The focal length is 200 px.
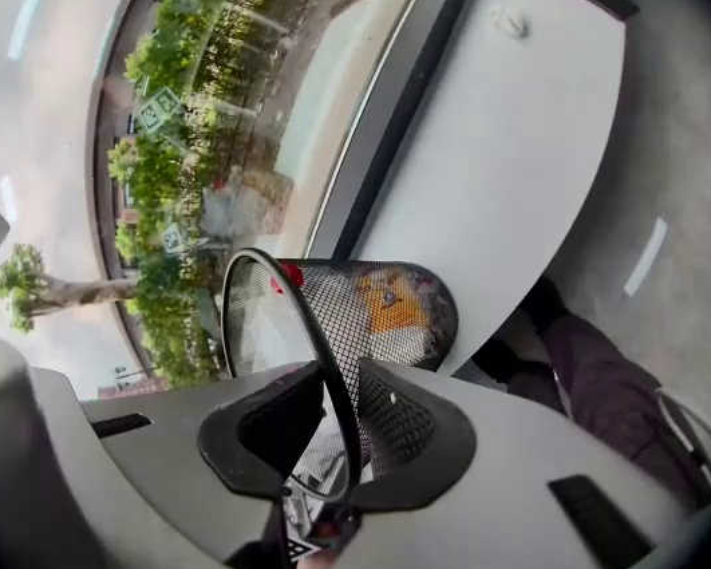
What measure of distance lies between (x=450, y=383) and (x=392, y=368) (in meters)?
0.028

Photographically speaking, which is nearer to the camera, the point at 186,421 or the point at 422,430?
the point at 186,421

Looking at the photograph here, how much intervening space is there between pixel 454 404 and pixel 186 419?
90 millimetres

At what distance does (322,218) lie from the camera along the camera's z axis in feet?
1.136

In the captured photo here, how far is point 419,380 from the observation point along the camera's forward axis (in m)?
0.084

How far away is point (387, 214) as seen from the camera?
0.303 meters

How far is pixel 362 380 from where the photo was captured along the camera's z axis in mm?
102

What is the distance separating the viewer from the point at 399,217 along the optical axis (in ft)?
0.959

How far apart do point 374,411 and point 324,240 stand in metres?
0.298

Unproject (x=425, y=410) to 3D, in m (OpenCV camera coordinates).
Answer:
(0.025, 0.045, 0.066)

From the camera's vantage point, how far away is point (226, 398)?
2.45 inches

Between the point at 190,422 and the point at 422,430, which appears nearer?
the point at 190,422

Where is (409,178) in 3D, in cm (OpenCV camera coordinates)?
(8.2, -15.3, 27.1)

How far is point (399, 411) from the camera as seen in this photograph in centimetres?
7.7

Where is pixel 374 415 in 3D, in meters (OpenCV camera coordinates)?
(0.010, 0.065, 0.092)

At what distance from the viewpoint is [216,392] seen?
0.209 feet

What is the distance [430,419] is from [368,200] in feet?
0.983

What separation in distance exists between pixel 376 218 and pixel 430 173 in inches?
4.23

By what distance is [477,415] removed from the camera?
58mm
